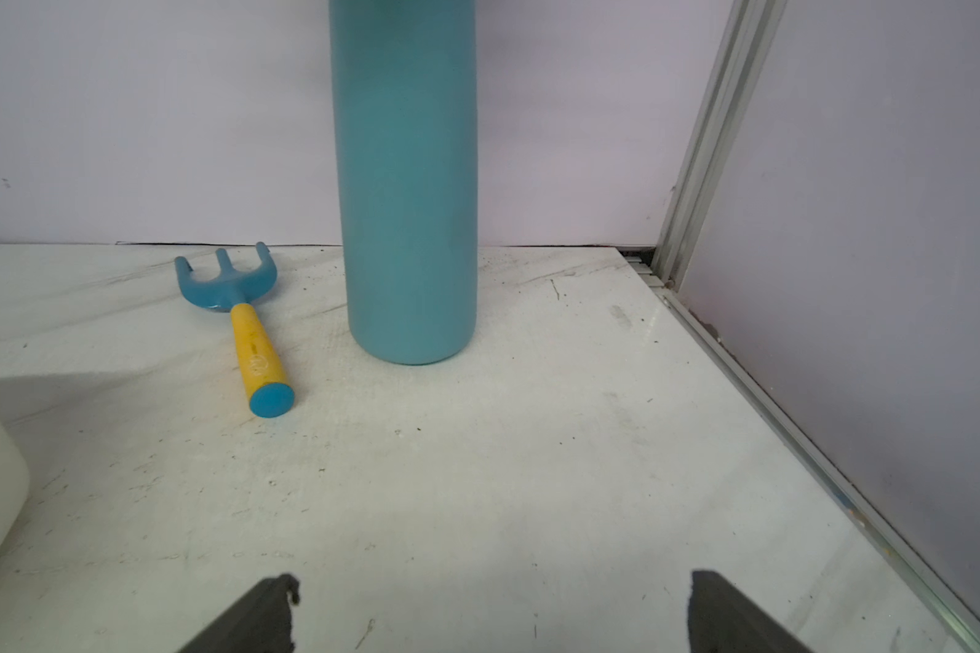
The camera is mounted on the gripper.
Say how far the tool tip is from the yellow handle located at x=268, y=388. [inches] ~8.0 inches
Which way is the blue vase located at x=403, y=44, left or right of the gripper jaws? left
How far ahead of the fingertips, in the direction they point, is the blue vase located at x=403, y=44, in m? ~0.177 meters
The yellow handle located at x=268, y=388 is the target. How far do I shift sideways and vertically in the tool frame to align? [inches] left: 5.2 inches and down: 1.4 inches
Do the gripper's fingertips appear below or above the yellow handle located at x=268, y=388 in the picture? below
